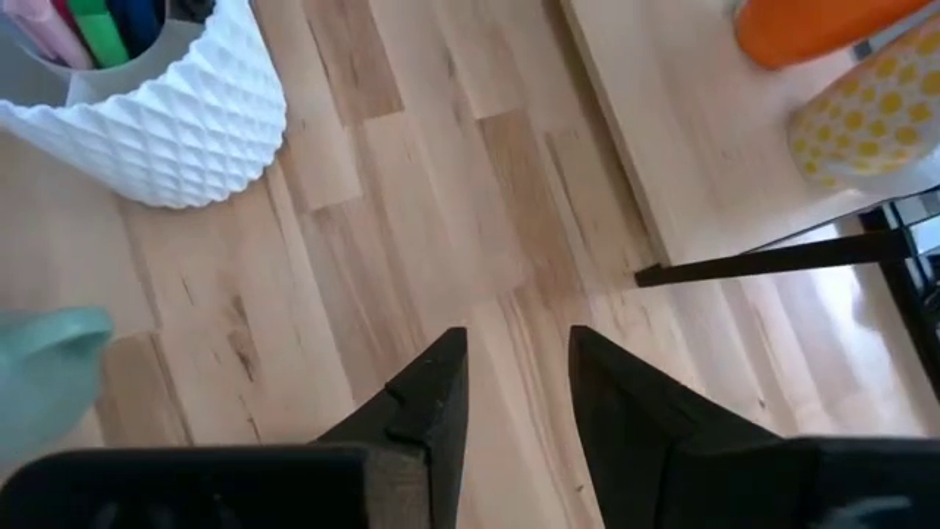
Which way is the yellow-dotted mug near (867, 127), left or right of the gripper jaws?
right
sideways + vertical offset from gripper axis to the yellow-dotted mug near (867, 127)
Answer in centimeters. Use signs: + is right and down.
[20.7, -3.6]
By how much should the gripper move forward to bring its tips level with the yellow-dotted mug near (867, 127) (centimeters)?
18.0
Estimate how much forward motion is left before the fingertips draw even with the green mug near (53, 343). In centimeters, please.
7.5
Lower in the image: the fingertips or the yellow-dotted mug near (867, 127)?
the fingertips
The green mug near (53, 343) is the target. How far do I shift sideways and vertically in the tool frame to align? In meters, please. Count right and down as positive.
[-0.187, 0.042]
